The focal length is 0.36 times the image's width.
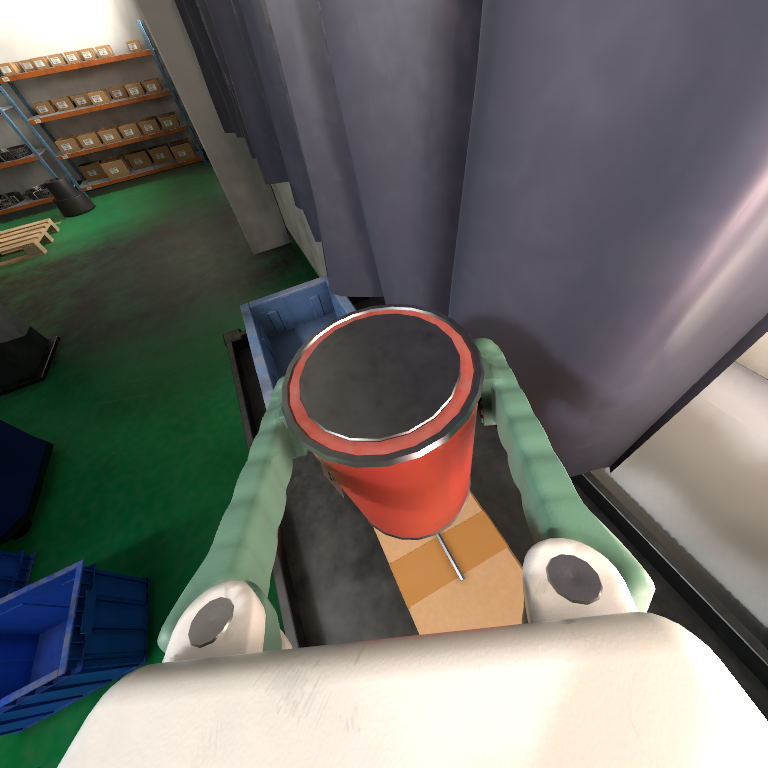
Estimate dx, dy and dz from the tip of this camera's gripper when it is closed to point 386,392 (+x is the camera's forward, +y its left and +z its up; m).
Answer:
(-0.048, 0.001, -0.004)

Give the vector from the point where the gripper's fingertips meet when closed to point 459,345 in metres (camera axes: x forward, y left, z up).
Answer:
(-0.036, -0.033, 0.017)

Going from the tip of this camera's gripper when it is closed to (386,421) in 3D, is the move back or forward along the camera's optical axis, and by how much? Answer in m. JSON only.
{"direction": "back", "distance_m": 0.056}

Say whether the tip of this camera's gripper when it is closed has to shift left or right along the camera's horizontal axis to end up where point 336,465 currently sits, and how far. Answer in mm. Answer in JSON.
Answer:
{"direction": "left", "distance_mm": 21}

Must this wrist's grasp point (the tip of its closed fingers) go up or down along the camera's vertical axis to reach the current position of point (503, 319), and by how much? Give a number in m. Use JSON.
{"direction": "up", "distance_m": 0.049}

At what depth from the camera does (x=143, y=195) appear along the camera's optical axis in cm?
456.8

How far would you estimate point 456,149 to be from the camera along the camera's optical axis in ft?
0.899

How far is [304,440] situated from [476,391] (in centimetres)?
7.1

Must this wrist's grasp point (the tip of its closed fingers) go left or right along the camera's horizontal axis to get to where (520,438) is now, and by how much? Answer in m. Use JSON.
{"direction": "right", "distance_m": 0.043}

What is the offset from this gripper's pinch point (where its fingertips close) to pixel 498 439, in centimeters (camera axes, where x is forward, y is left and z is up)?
(30.8, -17.8, -8.8)

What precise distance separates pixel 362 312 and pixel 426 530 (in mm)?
143

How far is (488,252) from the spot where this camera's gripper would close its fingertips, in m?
0.123

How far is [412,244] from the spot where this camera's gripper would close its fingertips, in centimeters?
24.1

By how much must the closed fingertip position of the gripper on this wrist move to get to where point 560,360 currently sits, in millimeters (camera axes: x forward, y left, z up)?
(30, -117, 16)

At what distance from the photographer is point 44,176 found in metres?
4.772

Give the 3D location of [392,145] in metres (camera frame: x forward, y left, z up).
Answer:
(0.287, -0.008, 0.222)

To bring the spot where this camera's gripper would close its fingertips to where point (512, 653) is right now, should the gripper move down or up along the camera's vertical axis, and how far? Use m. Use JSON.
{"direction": "down", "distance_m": 0.040}

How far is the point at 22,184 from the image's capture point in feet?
15.523

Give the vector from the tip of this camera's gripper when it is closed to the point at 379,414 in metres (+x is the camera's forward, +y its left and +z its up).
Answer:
(-0.054, 0.004, -0.012)

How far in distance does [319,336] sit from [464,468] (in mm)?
103
